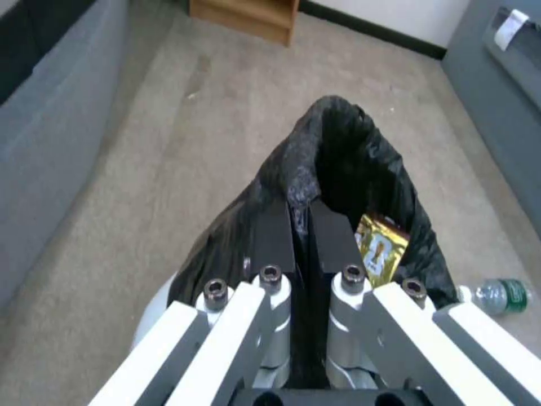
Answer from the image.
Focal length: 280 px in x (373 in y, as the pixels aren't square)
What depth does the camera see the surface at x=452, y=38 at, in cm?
135.1 centimetres
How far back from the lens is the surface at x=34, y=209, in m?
0.431 metres
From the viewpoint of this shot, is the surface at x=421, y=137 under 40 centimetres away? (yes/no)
no
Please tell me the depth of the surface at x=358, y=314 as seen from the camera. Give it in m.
0.080 metres
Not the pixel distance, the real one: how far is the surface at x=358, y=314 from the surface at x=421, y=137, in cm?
106.3 centimetres
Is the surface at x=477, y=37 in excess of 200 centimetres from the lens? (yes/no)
no
